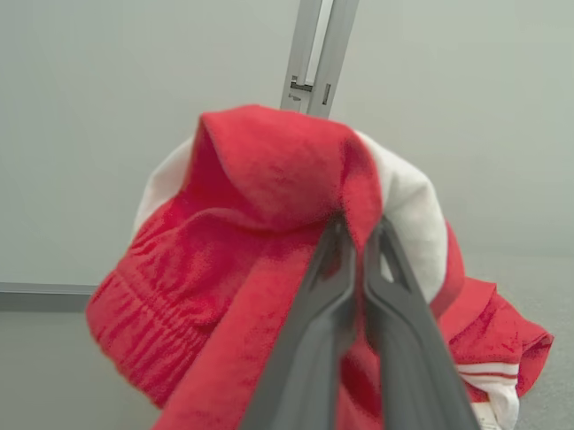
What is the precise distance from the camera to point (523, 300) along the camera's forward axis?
0.47 metres

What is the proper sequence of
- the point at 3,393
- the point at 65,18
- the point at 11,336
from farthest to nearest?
the point at 11,336 > the point at 3,393 > the point at 65,18

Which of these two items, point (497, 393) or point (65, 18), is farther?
point (65, 18)

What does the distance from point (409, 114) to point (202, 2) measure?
1.250 feet

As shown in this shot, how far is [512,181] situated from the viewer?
2.807 ft

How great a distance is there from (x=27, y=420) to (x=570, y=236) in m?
1.11

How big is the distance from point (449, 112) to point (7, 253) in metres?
0.79

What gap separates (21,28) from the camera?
0.59 metres

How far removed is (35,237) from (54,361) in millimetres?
198

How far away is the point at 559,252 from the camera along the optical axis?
0.99 m

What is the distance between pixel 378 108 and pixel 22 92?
532 mm

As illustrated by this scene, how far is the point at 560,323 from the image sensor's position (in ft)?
1.47

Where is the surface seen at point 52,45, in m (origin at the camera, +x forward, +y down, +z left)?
(0.610, -0.230, 0.314)

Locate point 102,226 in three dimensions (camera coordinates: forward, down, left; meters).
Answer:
(0.765, 0.017, 0.303)

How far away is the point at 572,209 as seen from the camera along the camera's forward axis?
92.4 cm

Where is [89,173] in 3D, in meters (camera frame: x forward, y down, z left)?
(0.713, -0.065, 0.303)

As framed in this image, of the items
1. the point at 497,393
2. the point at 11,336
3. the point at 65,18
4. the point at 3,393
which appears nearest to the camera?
the point at 497,393

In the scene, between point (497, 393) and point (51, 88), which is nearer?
point (497, 393)

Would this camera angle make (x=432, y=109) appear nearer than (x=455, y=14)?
No

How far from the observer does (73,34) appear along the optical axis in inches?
23.92

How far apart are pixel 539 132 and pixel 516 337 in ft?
2.00

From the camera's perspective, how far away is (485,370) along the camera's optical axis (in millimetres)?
338

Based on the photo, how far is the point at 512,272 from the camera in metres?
0.53
